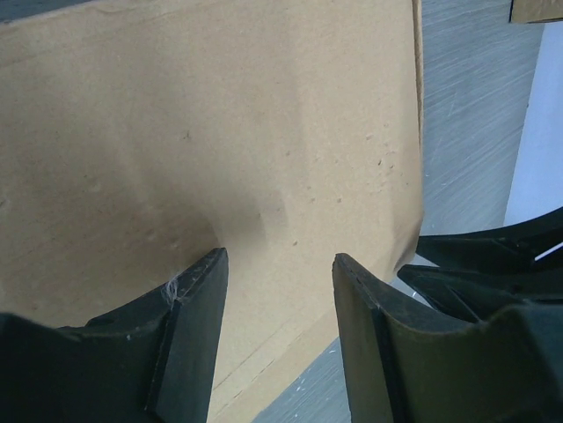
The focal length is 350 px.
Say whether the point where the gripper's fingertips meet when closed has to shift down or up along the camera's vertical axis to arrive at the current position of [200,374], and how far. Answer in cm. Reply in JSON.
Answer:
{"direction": "down", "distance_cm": 3.1}

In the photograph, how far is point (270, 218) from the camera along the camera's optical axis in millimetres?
169

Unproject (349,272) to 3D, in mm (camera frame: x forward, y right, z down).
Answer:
(112, 22, 19)

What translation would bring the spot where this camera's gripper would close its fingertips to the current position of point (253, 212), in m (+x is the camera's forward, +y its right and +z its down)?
(0.012, -0.011, -0.017)

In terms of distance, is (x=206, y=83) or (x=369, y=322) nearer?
(x=369, y=322)

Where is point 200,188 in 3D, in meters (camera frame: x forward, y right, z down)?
(0.138, -0.033, -0.010)

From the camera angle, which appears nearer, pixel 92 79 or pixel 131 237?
pixel 92 79

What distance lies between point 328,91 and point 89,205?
0.389 ft

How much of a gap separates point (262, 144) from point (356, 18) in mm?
81

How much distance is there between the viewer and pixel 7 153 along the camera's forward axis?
0.096m

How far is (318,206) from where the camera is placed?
0.625ft

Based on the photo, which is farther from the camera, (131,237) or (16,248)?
(131,237)

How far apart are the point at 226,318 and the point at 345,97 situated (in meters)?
0.128

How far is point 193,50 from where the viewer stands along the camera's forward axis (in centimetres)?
12.1

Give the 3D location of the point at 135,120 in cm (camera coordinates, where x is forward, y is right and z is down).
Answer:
(11.4, -4.9, -3.1)

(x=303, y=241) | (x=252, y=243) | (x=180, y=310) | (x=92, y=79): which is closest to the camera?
(x=180, y=310)

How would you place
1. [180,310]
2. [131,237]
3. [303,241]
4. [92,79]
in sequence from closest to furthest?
1. [180,310]
2. [92,79]
3. [131,237]
4. [303,241]

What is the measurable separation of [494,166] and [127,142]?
0.545m

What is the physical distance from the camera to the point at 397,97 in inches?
8.15

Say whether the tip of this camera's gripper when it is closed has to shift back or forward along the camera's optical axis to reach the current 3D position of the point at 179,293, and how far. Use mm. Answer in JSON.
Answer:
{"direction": "back", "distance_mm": 55}

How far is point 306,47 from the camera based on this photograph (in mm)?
153

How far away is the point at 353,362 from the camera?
104 millimetres

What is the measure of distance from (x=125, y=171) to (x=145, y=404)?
0.077 meters

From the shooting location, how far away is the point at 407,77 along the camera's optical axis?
0.682ft

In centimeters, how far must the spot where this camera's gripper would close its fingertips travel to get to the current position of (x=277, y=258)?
3.3

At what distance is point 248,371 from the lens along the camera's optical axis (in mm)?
196

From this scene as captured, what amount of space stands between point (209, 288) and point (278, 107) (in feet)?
0.276
